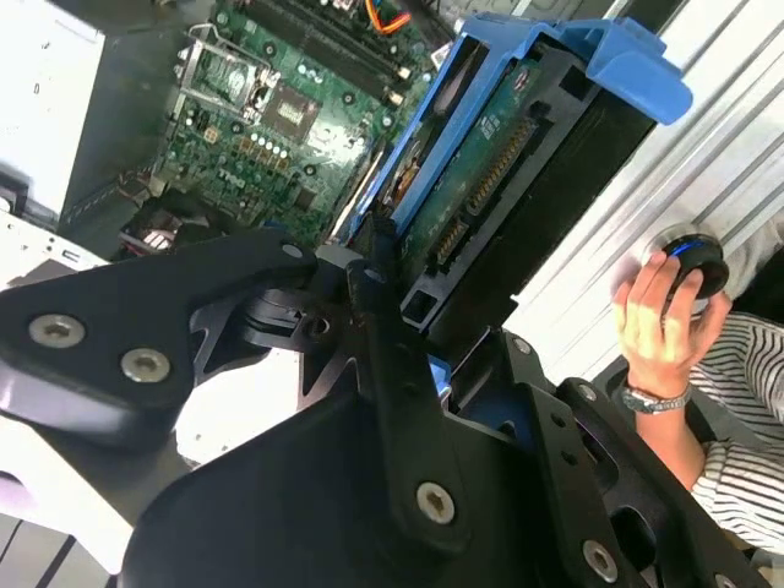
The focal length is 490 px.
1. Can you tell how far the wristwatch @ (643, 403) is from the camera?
Looks like 57.2 cm.
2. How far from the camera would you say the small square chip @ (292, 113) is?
It's roughly 42.8 cm from the lens.
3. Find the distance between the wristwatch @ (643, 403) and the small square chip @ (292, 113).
50.5 cm or so.
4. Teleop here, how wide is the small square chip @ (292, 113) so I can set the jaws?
Maybe 4.0 cm.
